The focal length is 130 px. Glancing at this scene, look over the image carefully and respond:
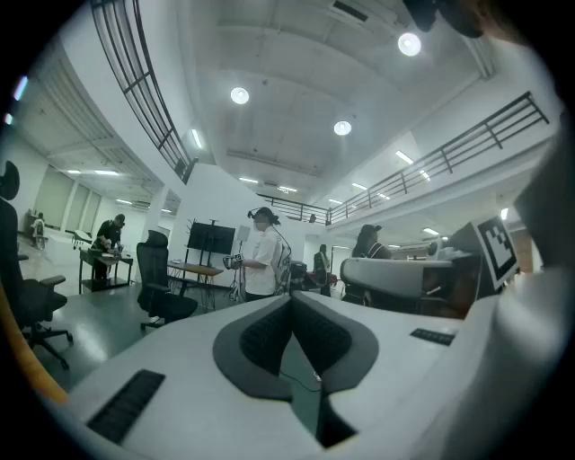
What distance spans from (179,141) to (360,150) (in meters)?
5.563

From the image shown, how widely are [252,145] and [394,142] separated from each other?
4863 mm

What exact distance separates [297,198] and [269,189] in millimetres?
1630

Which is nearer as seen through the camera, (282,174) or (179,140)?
(179,140)

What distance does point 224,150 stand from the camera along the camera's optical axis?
14.955 ft

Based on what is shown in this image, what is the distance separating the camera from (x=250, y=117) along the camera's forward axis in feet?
11.416

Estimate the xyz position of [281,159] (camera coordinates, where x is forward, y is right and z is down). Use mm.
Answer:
(5434, -323, -2952)

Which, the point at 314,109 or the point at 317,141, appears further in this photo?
the point at 317,141

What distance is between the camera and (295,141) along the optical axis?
175.69 inches

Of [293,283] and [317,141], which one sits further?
[317,141]

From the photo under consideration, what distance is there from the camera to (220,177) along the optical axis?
11.463ft

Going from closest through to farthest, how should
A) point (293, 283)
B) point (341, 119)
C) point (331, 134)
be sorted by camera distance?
point (293, 283) → point (341, 119) → point (331, 134)

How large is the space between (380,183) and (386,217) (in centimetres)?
117.8

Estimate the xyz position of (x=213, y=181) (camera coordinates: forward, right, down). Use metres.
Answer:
(3.387, -2.106, -1.323)

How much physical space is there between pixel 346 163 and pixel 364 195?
1.606 metres

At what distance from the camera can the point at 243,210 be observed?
140.13 inches

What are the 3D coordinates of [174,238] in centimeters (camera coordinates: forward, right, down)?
(276.7, -281.3, 24.7)

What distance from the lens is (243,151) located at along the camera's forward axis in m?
4.913

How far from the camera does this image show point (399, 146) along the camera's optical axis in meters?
3.085

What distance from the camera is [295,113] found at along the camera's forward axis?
3391mm

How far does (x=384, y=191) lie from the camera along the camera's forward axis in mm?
3470

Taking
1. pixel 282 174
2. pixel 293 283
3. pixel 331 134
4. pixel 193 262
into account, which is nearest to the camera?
pixel 293 283

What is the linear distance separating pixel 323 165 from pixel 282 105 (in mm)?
3053
